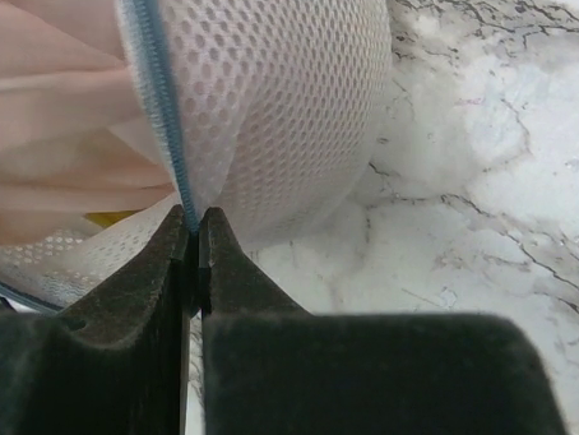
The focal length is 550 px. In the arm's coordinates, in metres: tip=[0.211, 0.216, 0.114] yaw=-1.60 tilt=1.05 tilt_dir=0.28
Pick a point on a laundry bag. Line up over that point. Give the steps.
Laundry bag: at (291, 68)
Going straight down, the gripper lands at: (313, 210)
Error right in the picture ~ 0.027 m (as if seen from straight overhead; perspective puts the point's pixel left of the landing spot)
Error up in the picture ~ 0.039 m
Picture right, in the arm's axes = (cos(yaw), sin(yaw)) = (cos(-1.60), sin(-1.60)) = (-0.029, -1.000)
Picture up, in the arm's axes = (-sin(yaw), cos(yaw)) = (1.000, -0.029)
Move = error right * picture right + error up * picture up = 0.027 * (-0.029, -1.000) + 0.039 * (1.000, -0.029) = (0.038, -0.028) m
Target = tip + move = (0.211, 0.216) + (0.038, -0.028) = (0.249, 0.188) m
Distance to move = sqrt(0.038**2 + (-0.028)**2) = 0.047 m
Lined up before moving (within 0.02 m)? 0.047 >= 0.02, so no
